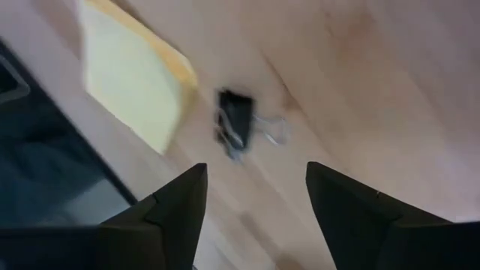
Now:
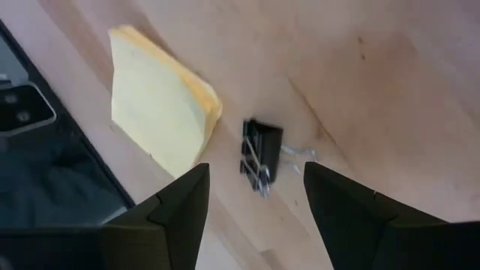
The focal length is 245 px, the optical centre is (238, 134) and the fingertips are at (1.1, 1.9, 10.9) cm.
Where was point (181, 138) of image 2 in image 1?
[157, 109]
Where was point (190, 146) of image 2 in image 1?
[165, 116]
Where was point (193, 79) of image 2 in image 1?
[167, 51]
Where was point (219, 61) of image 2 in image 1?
[193, 33]
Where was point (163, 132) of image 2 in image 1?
[139, 103]
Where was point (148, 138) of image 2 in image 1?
[125, 109]
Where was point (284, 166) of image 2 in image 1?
[256, 134]
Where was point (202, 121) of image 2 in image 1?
[177, 92]
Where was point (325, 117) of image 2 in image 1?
[293, 87]
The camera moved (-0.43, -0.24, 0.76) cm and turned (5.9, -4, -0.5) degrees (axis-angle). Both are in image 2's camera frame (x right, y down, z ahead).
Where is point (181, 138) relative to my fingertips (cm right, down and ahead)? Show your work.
Match in image 1: (157, 109)
Lens distortion: small
With the camera's turn undone = (157, 109) rotated by (-5.9, 4, 0.5) degrees = (176, 134)
Shift in x = 176 - 181 = -5 px, too small to triangulate
Estimated depth ≈ 15.0 cm
Right of the camera = (x - centre x) * depth / focal length = (181 - 238) * 15.0 / 245 = -3.5 cm
Down from the camera = (y - centre y) * depth / focal length = (138 - 134) * 15.0 / 245 = 0.2 cm
Offset = (right, down, depth) - fingertips = (-3.5, 0.2, 15.0) - (1.1, 1.9, 10.9) = (-4.6, -1.7, 4.1) cm
Between the fingers? no
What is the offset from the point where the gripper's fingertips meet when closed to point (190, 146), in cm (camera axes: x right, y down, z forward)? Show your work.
Match in image 1: (165, 116)
Lens distortion: small
With the camera's turn undone = (165, 116) rotated by (-5.9, 4, 0.5) degrees = (183, 141)
Shift in x = 183 - 190 = -7 px, too small to triangulate
Estimated depth ≈ 14.9 cm
Right of the camera = (x - centre x) * depth / focal length = (190 - 238) * 14.9 / 245 = -2.9 cm
Down from the camera = (y - centre y) * depth / focal length = (146 - 134) * 14.9 / 245 = 0.7 cm
Offset = (right, down, depth) - fingertips = (-2.9, 0.7, 14.9) - (1.1, 1.9, 10.9) = (-4.0, -1.2, 4.0) cm
Between the fingers? no
